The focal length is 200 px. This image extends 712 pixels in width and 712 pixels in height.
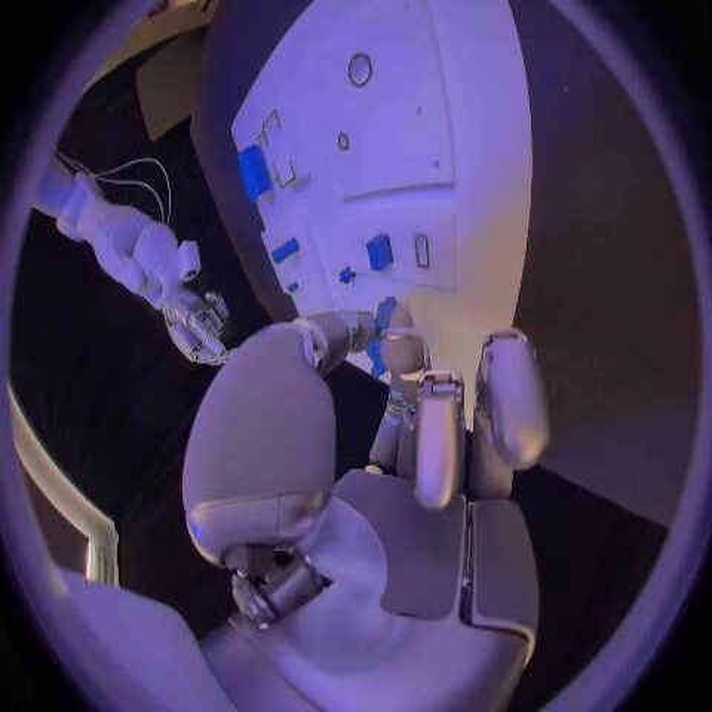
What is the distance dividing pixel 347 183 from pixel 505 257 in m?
0.134

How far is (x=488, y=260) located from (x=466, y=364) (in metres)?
0.090

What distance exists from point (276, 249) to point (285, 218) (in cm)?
4.6

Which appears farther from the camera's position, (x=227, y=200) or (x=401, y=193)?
(x=227, y=200)

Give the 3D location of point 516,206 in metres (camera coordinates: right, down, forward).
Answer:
(0.097, -0.074, 0.086)

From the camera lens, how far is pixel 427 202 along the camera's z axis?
0.397 ft

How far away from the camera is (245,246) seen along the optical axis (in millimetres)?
415

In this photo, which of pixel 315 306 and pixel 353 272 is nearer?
pixel 353 272

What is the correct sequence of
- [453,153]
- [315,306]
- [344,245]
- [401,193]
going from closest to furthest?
[453,153] < [401,193] < [344,245] < [315,306]

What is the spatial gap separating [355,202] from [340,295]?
0.109 metres

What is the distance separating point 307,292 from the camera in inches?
11.99

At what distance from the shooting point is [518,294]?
0.372ft

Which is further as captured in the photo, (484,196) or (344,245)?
(344,245)

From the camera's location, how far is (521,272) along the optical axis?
104mm

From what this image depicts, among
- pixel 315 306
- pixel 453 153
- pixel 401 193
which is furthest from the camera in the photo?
pixel 315 306

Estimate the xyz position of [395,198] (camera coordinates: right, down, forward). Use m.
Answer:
(0.028, -0.098, 0.135)

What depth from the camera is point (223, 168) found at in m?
0.287

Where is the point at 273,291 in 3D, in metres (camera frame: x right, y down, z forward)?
(-0.199, -0.122, 0.434)

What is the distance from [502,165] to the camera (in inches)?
3.10

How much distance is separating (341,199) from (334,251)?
2.16 inches

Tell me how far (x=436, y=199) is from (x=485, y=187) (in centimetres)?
3.5

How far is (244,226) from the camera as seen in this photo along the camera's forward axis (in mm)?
362

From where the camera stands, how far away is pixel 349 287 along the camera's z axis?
0.235 meters
